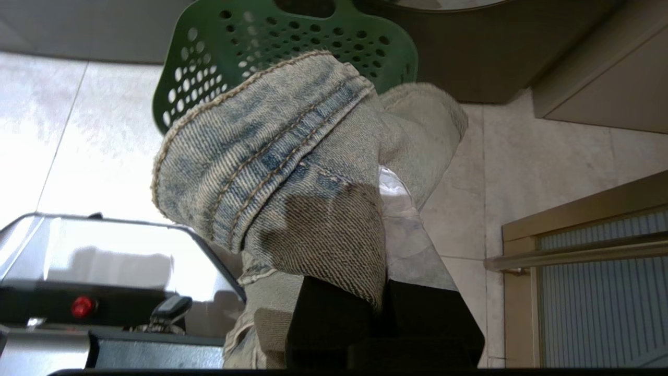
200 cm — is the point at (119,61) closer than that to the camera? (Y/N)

Y.

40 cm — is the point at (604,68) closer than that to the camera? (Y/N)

N.

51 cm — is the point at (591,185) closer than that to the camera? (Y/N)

N.

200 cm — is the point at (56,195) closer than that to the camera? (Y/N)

Y.

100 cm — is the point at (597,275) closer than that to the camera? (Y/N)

Y.

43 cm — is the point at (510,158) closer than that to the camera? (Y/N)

N.

